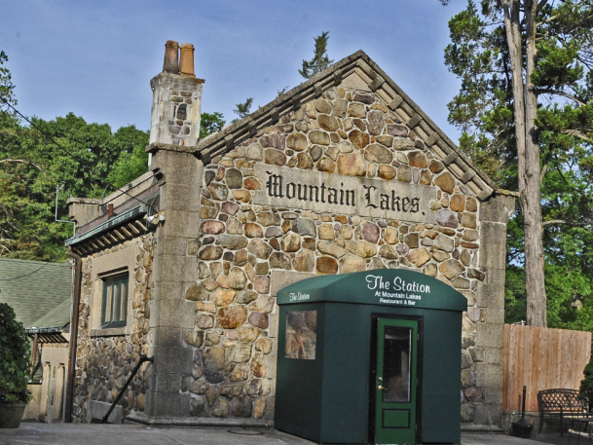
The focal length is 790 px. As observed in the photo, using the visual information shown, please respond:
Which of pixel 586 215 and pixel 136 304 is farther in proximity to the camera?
pixel 586 215

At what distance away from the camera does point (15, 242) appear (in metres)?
38.4

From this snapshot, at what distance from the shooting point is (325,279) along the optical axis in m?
12.9

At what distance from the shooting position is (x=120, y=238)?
50.4 ft

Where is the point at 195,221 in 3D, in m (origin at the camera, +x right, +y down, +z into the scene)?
(-1.69, -0.02, 13.16)

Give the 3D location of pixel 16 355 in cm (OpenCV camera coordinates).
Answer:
(-390, 186, 1095)

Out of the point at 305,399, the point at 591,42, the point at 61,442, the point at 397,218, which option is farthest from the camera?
the point at 591,42

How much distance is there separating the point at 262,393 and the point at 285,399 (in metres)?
0.54

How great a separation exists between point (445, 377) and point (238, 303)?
3678mm

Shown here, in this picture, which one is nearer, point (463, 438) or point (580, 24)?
point (463, 438)

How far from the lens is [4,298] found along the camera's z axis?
979 inches

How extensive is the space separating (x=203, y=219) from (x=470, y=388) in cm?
604

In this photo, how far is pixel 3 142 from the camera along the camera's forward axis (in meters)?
42.0

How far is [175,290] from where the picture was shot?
508 inches

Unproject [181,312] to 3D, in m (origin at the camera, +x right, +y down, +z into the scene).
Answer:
(-1.88, 1.47, 12.90)

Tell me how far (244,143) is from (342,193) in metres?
2.01

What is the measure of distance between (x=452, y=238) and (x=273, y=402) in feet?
15.4

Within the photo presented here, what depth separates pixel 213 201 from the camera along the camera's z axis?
13.4m

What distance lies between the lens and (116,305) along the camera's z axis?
625 inches

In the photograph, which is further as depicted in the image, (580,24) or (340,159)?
(580,24)

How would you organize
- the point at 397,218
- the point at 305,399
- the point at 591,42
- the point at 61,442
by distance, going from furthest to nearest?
the point at 591,42
the point at 397,218
the point at 305,399
the point at 61,442

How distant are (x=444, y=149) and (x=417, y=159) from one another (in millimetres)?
589

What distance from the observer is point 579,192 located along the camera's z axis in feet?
107
